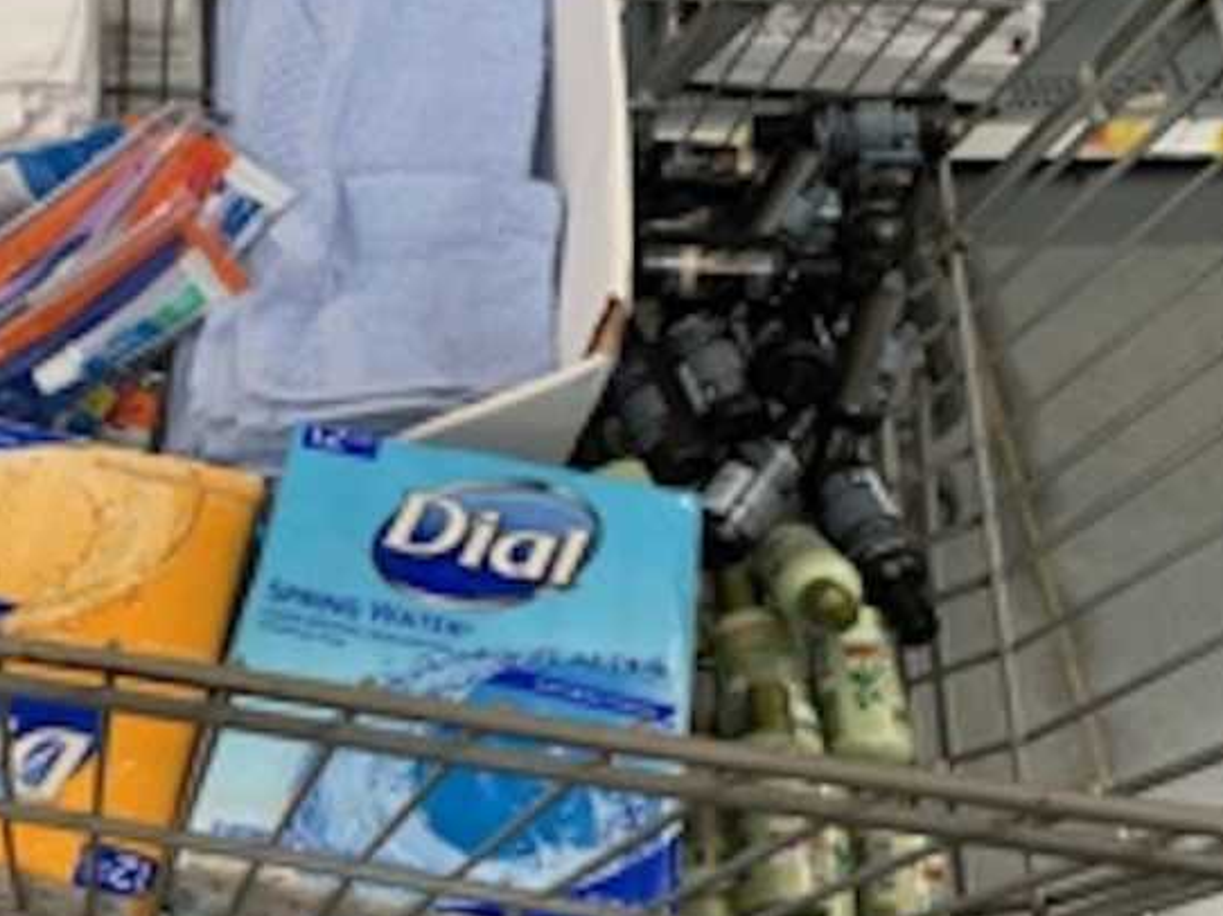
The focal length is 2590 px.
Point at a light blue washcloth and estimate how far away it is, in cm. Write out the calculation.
Location: (377, 50)
Endpoints: (217, 23), (544, 80)
Size in the image = √((544 - 217)² + (80 - 23)²) = 332 px
Real size ≈ 14.8 cm
Distance = focal length × real size / size in the image = 2590 × 14.8 / 332 = 115.5 cm
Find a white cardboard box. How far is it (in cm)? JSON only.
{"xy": [567, 145], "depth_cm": 114.4}
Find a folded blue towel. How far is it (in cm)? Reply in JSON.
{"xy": [377, 183], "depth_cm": 113.4}
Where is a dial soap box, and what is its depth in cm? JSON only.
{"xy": [461, 639], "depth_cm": 96.3}
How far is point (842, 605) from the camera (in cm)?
112.9
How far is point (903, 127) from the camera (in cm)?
124.0
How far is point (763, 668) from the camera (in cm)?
113.6
